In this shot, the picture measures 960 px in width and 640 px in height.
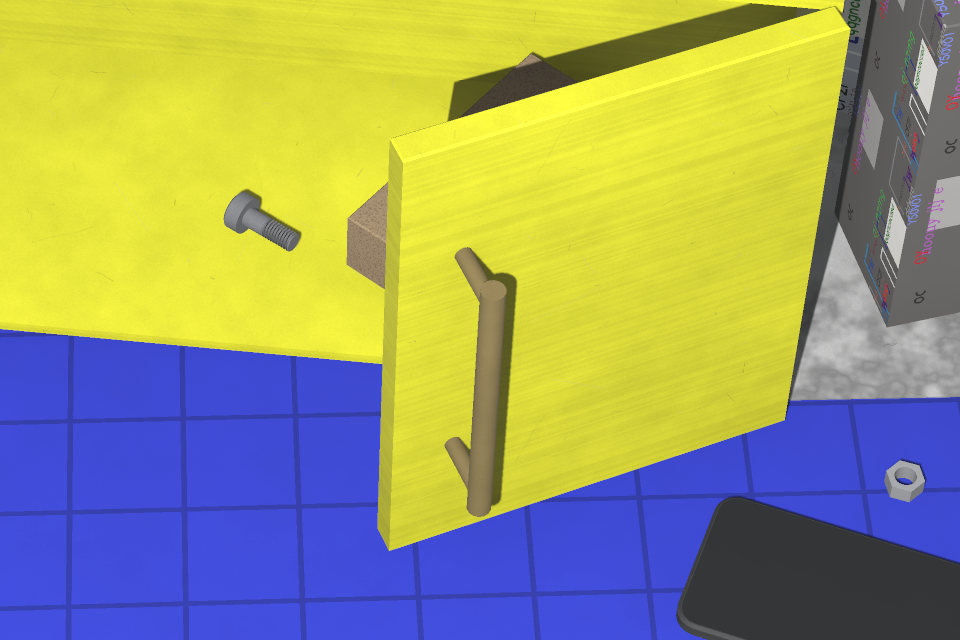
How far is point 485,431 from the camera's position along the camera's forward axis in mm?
1615

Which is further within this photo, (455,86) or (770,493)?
(455,86)

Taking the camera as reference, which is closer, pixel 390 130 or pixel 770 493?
pixel 770 493

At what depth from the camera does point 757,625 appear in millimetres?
1697

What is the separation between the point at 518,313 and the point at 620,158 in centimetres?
9.3

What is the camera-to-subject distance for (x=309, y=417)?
5.810ft

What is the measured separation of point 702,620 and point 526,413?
123mm

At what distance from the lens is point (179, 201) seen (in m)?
1.84

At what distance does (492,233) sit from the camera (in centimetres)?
157.2

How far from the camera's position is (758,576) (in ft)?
5.62

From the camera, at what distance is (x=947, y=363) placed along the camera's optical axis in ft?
5.92

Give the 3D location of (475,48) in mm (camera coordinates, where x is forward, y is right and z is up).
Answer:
(1882, -2, 135)

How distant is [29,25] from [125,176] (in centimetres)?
10.4

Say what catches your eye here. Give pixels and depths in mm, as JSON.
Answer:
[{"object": "bolt", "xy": [258, 222], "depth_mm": 1819}]

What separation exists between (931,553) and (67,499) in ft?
1.30

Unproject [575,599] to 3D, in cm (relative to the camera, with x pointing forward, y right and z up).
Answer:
(171.2, 4.3, -12.6)

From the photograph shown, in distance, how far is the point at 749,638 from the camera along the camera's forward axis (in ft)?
5.55

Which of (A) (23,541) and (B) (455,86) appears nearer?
(A) (23,541)
